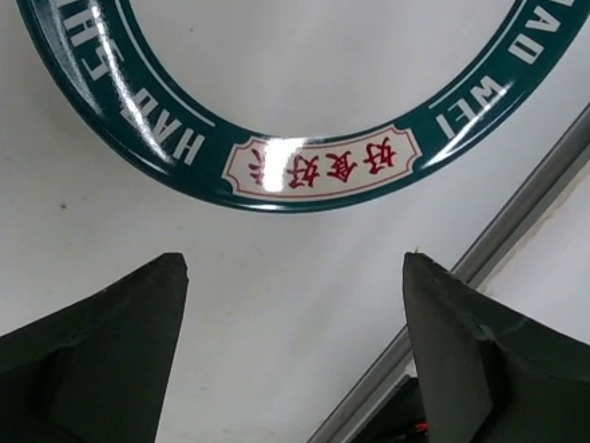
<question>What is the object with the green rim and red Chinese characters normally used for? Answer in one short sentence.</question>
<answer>It is a plate, normally used for serving or holding food.</answer>
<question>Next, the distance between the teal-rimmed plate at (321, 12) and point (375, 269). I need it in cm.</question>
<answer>About 15.6 cm apart.</answer>
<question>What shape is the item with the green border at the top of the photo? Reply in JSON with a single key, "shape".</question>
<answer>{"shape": "round"}</answer>
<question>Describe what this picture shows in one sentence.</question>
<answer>A white plate with a dark green rim, decorated with white letters and red Chinese characters, sits on a whitish surface in front of two dark gripper fingers.</answer>
